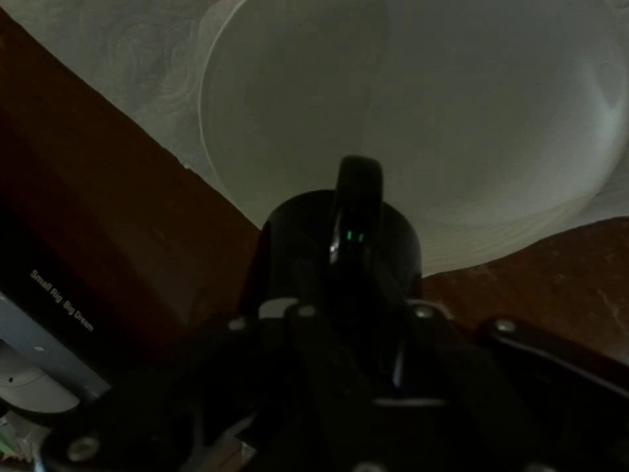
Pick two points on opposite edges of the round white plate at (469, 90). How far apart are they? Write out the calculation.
Actual span ≈ 21.8 cm
Opposite edges: (202, 136), (627, 136)
Apparent span = 627 - 202 = 425 px
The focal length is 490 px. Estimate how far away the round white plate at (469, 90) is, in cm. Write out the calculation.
Depth = focal length × actual span / apparent span = 490 × 21.8 / 425 = 25.1 cm
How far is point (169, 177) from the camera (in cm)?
37.0
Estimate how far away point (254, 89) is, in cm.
27.2
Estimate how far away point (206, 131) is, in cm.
29.2
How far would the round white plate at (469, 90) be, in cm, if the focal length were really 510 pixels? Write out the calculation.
Depth = focal length × actual span / apparent span = 510 × 21.8 / 425 = 26.2 cm
